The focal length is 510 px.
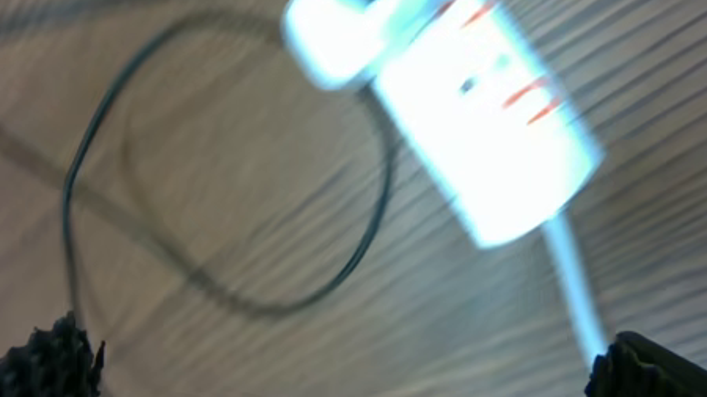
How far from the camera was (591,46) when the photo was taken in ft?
0.779

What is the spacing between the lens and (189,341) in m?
0.350

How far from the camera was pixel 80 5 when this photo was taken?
348mm

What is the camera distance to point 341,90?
287mm

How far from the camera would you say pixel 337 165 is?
0.964 ft

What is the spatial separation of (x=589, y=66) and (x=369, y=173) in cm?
12.5

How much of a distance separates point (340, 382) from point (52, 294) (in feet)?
0.783

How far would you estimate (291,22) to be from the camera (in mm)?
237

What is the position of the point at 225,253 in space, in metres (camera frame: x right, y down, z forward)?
(-0.082, 0.035, 0.330)

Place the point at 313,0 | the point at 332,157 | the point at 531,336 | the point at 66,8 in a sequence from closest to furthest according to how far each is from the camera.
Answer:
the point at 313,0 < the point at 531,336 < the point at 332,157 < the point at 66,8

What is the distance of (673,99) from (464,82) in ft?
0.314

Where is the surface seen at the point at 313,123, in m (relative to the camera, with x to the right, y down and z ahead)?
(-0.023, -0.044, 0.296)

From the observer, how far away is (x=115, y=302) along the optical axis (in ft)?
1.215

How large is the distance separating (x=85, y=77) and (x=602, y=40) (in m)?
0.329

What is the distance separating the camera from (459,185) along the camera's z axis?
0.247 metres

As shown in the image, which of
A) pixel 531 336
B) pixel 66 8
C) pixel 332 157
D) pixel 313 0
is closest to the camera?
pixel 313 0

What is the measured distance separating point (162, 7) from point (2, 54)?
155mm

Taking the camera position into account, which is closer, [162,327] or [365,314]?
[365,314]

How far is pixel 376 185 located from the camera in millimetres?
287

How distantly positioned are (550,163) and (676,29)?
0.085 metres

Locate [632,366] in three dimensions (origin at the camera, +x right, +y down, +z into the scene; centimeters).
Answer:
(4.8, 2.9, 8.9)

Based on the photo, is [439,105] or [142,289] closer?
[439,105]

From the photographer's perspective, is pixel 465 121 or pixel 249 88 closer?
pixel 465 121
